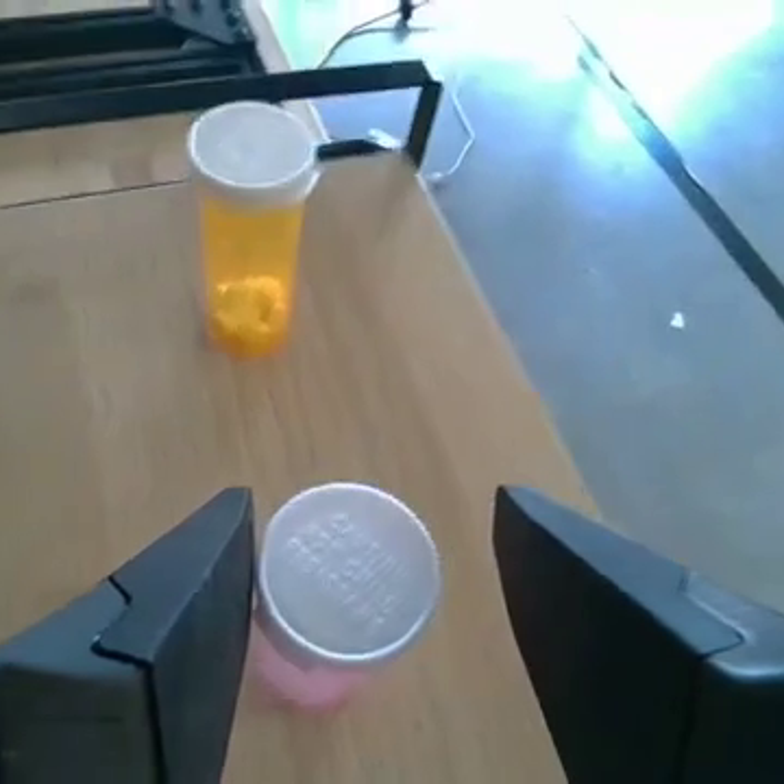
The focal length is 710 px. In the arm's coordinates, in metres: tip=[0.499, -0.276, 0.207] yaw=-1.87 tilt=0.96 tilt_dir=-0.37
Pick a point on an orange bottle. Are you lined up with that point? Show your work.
Orange bottle: at (251, 229)
Spot straight below the gripper: (386, 512)
Error right in the picture: about -0.024 m
Error up in the picture: about 0.067 m
Picture right, in the arm's axes = (cos(yaw), sin(yaw)) = (cos(-1.87), sin(-1.87)) = (-0.295, -0.956)
Picture up, in the arm's axes = (-sin(yaw), cos(yaw)) = (0.956, -0.295)
Move = error right * picture right + error up * picture up = -0.024 * (-0.295, -0.956) + 0.067 * (0.956, -0.295) = (0.071, 0.003) m
Goal = tip + move = (0.499, -0.276) + (0.071, 0.003) = (0.570, -0.273) m
Length of the move = sqrt(0.071^2 + 0.003^2) = 0.071 m
Lined up (within 0.02 m)? 0.071 >= 0.02, so no
